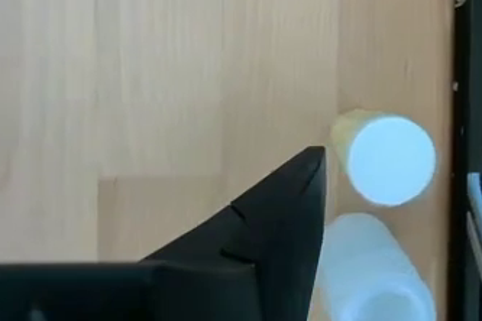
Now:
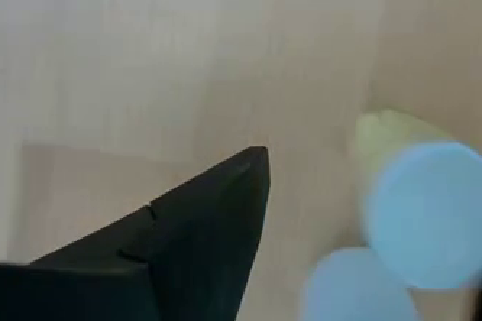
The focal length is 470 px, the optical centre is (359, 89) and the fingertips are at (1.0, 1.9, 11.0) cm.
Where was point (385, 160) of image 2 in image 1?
[351, 138]
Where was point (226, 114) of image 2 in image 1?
[241, 134]
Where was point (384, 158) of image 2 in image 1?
[350, 138]
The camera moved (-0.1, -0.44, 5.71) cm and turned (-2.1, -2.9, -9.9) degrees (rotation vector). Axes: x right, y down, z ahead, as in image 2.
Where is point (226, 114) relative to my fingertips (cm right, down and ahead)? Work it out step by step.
Same point in image 1: (241, 134)
Lens distortion: small
Without the rotation = (241, 134) rotated by (2.1, 2.9, 9.9) degrees = (262, 98)
Disparity in x = 262 − 226 = 36 px
Pixels from centre = 262 − 359 = -97 px
Depth = (focal length × move right − pixels from centre × move ahead) ÷ disparity = (470 × (-0.1) − (-97) × 5.71) ÷ 36 = (-47 − (-553.87)) ÷ 36 = 506.87 ÷ 36 = 14.1 cm
Right of the camera = (x − centre x) × depth ÷ focal length = (226 − 359) × 14.1 ÷ 470 = -4.0 cm
Down from the camera = (y − centre y) × depth ÷ focal length = (114 − 89) × 14.1 ÷ 470 = 0.8 cm
Offset = (right, down, depth) − fingertips = (-4.0, 0.8, 14.1) − (1.0, 1.9, 11.0) = (-5.0, -1.1, 3.1) cm
Between the fingers? no
